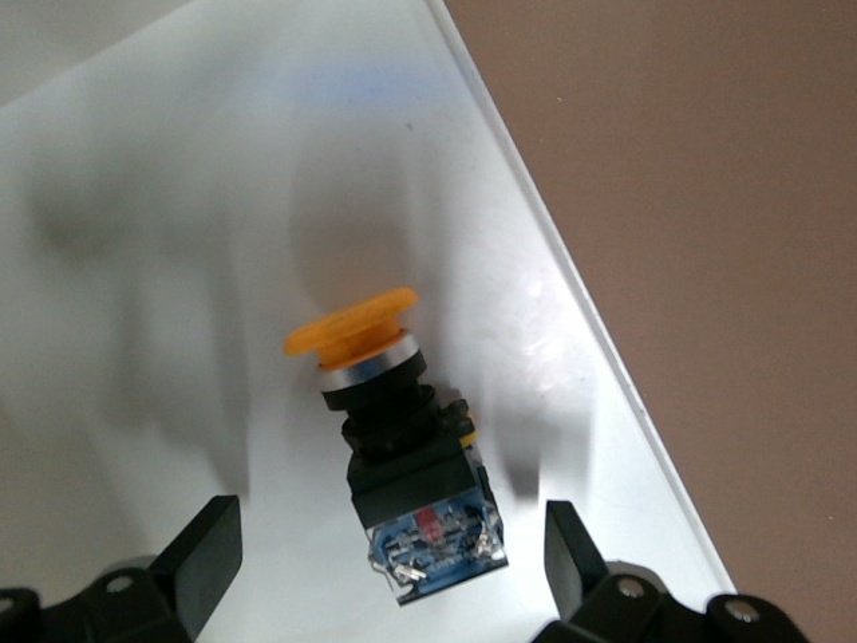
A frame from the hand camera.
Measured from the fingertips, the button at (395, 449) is 3.3 centimeters away.
